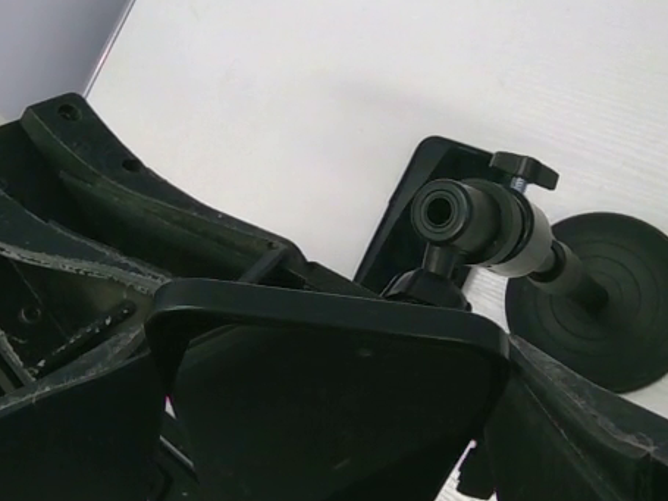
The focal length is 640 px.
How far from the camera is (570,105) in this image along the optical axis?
0.434m

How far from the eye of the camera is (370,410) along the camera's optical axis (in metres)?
0.129

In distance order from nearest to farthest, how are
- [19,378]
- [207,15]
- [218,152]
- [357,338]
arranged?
1. [357,338]
2. [19,378]
3. [218,152]
4. [207,15]

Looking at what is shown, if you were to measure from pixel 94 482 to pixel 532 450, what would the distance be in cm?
7.2

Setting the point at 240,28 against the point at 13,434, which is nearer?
the point at 13,434

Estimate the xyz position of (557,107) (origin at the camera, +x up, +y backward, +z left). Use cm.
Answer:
(9.8, -43.7, -15.4)

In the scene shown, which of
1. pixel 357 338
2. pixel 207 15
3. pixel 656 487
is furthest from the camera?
pixel 207 15

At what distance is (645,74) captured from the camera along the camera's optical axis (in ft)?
1.363

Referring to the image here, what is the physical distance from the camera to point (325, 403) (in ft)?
0.421

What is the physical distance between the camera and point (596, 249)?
38.9 cm

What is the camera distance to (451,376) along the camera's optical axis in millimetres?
121

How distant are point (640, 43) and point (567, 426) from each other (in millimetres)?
404

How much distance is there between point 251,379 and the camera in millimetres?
125

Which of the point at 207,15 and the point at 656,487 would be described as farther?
the point at 207,15

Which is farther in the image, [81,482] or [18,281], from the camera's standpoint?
[18,281]

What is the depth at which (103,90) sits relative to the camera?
0.676 m

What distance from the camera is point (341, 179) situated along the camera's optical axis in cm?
50.6

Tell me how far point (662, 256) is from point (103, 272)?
1.073ft

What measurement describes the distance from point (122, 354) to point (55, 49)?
69.5cm

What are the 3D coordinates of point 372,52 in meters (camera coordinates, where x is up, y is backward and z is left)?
(0.162, -0.521, -0.031)

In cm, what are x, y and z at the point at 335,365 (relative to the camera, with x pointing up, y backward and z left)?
(-2.2, -12.0, 0.0)

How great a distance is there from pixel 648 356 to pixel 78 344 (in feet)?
1.032

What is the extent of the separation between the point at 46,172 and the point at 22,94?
560 millimetres
